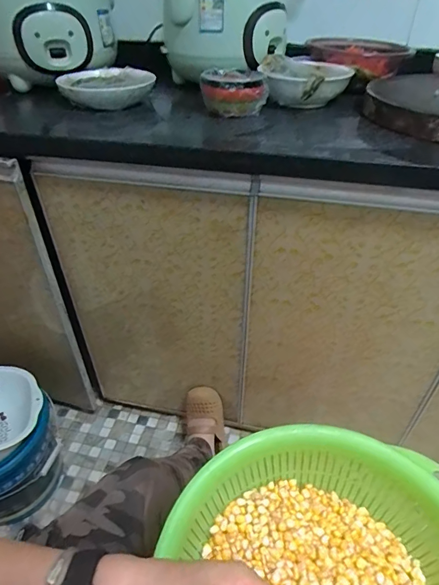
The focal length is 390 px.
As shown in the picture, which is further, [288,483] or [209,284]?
[209,284]

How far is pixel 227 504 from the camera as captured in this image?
0.433 m

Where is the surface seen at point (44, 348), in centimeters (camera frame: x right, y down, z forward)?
(-45.8, 14.5, 101.2)

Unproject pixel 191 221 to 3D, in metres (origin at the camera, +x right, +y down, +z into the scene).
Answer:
(-0.051, -0.126, 0.689)

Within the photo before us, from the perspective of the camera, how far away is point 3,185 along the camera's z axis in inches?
28.38

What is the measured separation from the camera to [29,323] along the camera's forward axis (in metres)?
0.965

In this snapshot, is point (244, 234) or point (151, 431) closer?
point (244, 234)

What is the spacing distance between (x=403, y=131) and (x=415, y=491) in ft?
1.659

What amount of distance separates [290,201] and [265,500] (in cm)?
42.9

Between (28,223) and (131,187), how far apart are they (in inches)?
10.02

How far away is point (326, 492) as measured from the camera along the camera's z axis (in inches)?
18.07

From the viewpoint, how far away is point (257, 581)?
306 millimetres

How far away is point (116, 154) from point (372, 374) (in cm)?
66.9

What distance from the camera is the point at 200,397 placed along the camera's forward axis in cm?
97.9

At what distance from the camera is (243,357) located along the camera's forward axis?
881mm

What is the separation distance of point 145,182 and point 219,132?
160 millimetres

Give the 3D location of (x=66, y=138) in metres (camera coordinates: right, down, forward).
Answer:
(-0.270, -0.273, 0.685)

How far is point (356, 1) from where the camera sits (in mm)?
858

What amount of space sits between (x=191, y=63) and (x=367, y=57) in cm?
36.8

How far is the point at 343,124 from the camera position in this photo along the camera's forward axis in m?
0.734

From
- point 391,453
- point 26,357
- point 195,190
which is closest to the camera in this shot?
point 391,453

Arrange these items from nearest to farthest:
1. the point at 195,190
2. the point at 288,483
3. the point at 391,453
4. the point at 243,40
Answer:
the point at 391,453 → the point at 288,483 → the point at 195,190 → the point at 243,40

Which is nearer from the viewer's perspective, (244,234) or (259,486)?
(259,486)
